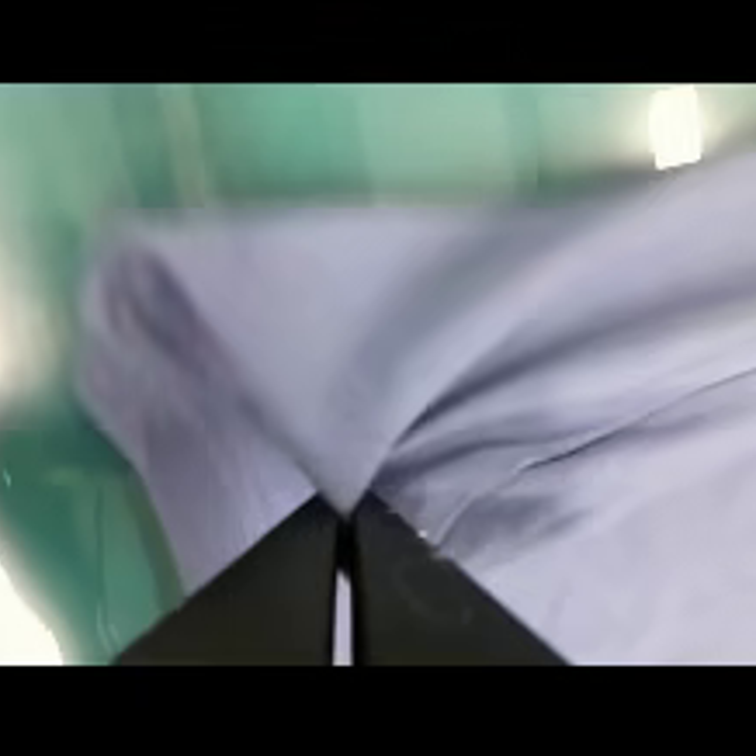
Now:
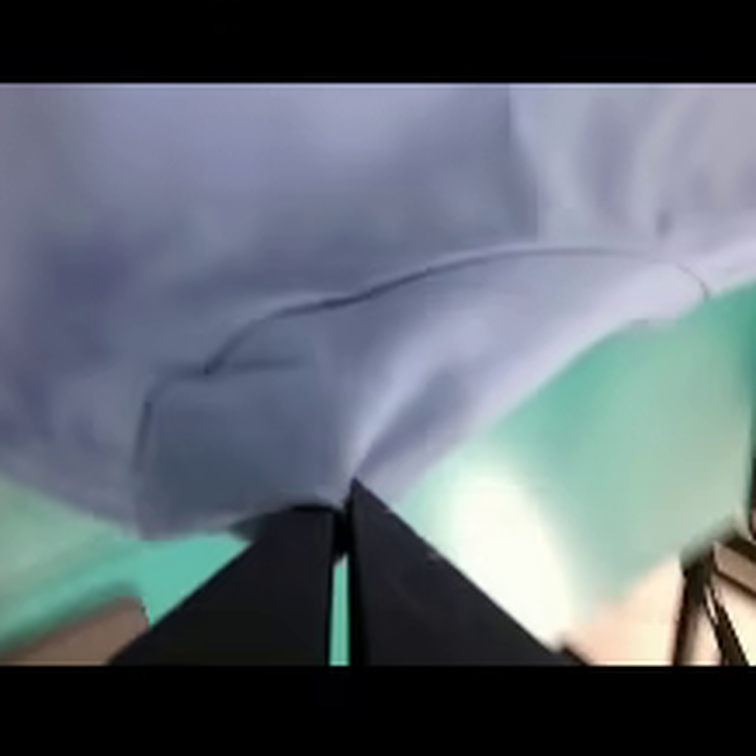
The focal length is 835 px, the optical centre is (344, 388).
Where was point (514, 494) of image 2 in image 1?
out of view
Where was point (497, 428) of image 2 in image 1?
out of view
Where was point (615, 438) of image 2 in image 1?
out of view
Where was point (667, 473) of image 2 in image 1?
out of view
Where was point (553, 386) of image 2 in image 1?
out of view
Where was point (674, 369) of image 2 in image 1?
out of view
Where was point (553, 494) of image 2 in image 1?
out of view
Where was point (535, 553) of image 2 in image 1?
out of view
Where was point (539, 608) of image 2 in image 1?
out of view
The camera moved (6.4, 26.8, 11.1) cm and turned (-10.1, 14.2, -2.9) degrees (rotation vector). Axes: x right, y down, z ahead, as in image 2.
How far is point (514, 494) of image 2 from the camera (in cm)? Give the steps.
Same point in image 1: out of view, so can't triangulate
Depth by eye ~ 44.0 cm
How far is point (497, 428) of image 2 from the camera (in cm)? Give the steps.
Same point in image 1: out of view, so can't triangulate
Depth by eye ~ 41.8 cm
